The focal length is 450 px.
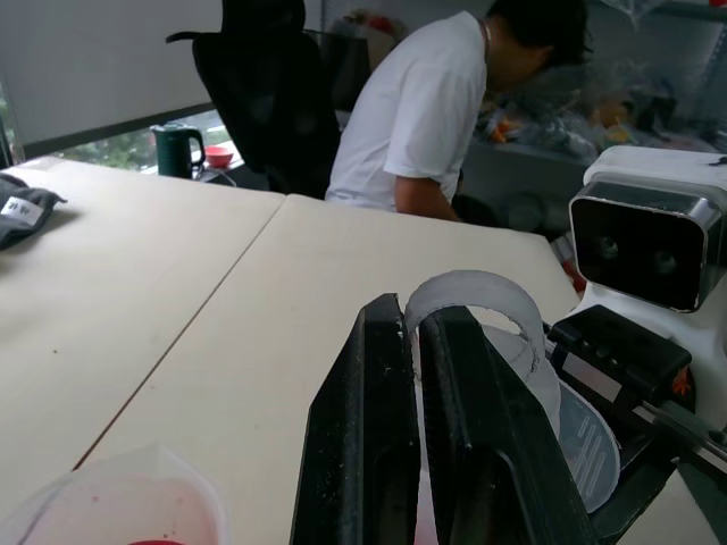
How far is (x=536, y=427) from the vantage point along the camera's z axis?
64mm

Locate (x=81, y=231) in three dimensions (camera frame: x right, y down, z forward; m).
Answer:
(-0.304, -0.048, 0.482)

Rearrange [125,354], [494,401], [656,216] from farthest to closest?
[125,354] → [656,216] → [494,401]

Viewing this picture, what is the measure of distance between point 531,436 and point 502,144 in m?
1.46

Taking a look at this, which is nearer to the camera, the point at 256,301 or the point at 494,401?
the point at 494,401

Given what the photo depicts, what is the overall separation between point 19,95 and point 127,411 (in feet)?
2.61

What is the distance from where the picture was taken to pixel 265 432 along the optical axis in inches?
11.32

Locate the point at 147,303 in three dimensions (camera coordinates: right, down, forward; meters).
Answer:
(-0.187, 0.025, 0.388)

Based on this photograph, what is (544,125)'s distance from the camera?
1386 millimetres

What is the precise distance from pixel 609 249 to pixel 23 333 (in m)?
0.39

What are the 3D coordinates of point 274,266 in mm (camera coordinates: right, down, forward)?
(-93, -9, 475)

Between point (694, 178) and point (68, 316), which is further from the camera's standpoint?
point (68, 316)

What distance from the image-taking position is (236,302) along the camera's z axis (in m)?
0.41

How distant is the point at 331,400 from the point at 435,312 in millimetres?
28

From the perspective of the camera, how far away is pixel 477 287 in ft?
0.28

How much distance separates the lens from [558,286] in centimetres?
52.3

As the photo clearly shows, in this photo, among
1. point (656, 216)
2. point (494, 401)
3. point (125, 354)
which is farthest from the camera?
point (125, 354)

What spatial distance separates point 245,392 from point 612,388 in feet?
0.80

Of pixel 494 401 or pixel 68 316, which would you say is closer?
pixel 494 401

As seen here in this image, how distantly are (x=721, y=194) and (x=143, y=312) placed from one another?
0.39 metres

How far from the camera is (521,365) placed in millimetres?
91

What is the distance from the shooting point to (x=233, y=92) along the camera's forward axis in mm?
953

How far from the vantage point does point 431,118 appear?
0.81 m
